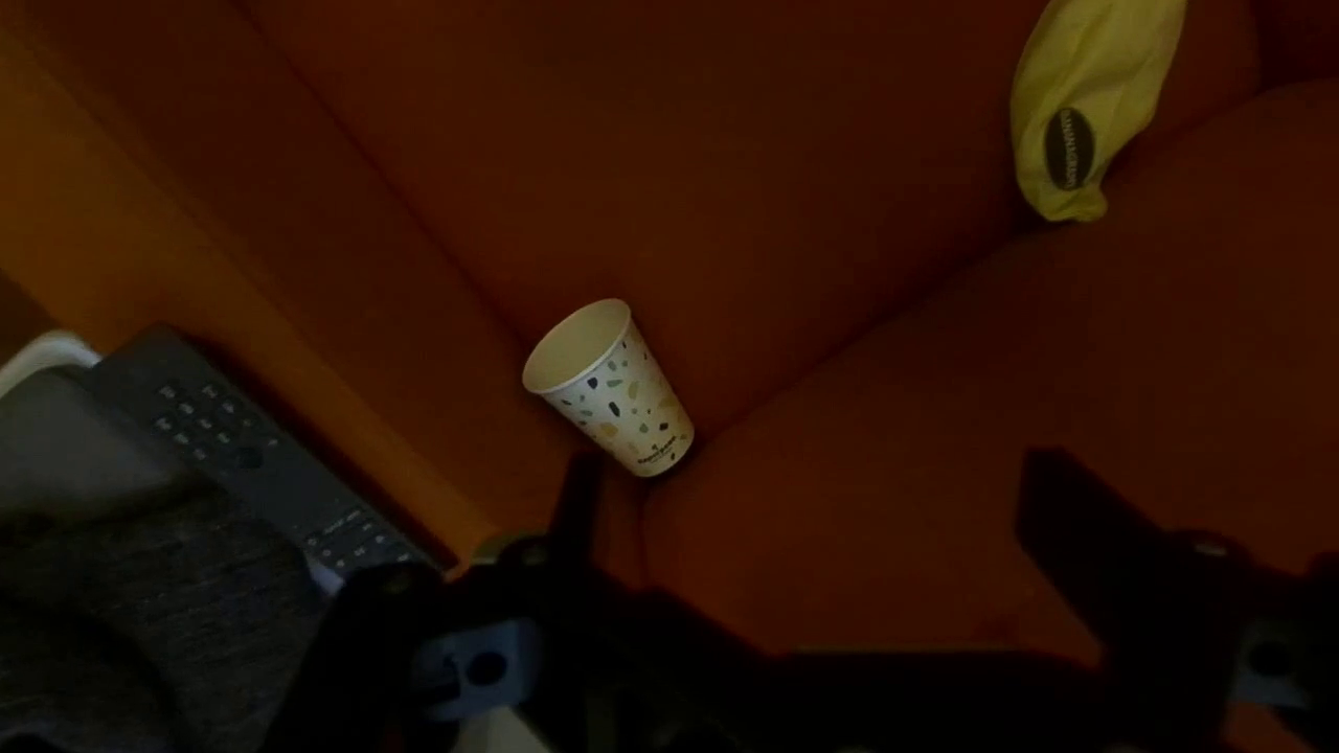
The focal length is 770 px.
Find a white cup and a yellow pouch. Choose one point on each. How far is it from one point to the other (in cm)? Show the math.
White cup: at (628, 403), depth ≈ 51.5 cm
Yellow pouch: at (1109, 68), depth ≈ 47.7 cm
Offset in the image plane ≈ 36.7 cm
Depth offset = 51.5 - 47.7 = 3.8 cm
Distance = √(offset in the image plane² + depth offset²) = √(36.7² + 3.8²) = 36.9 cm
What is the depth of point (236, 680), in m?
0.600
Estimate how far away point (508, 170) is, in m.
0.514
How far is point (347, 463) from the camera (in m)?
0.371
